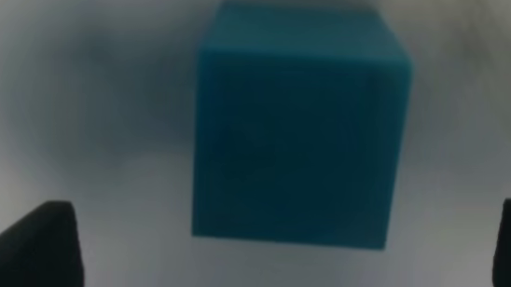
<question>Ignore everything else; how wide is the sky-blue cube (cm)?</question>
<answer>4.1</answer>
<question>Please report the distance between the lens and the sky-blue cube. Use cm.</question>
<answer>11.0</answer>
